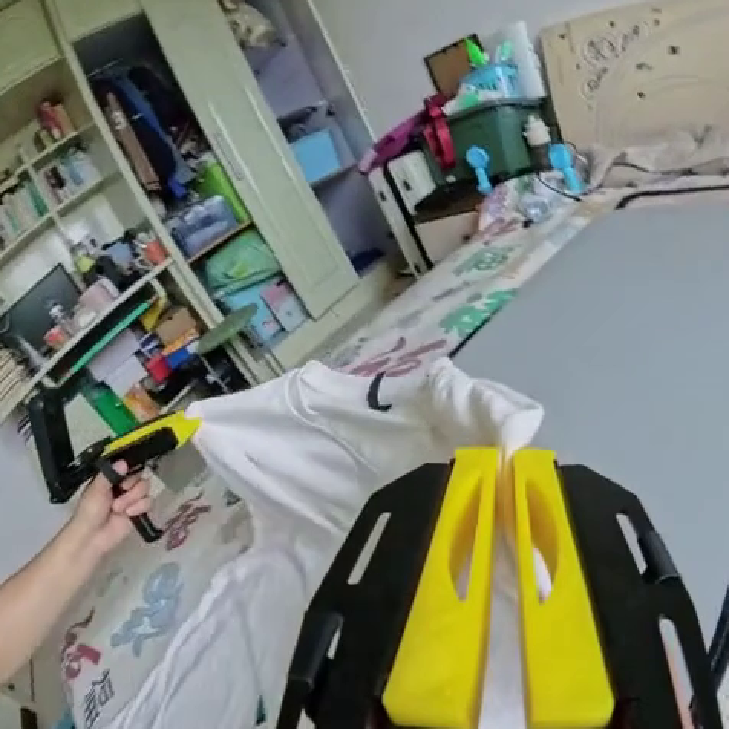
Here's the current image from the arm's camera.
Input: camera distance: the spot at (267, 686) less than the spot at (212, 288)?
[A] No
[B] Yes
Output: B
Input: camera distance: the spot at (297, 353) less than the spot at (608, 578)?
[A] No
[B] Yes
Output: A
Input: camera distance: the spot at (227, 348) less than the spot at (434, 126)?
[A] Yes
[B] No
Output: B
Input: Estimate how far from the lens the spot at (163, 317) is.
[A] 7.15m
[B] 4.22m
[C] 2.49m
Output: C
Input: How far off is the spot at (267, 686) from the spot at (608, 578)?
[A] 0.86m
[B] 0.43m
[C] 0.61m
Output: B
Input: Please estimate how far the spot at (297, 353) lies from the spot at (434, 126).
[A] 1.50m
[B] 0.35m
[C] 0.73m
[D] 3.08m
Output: A
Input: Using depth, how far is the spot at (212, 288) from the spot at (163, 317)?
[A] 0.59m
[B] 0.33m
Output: B
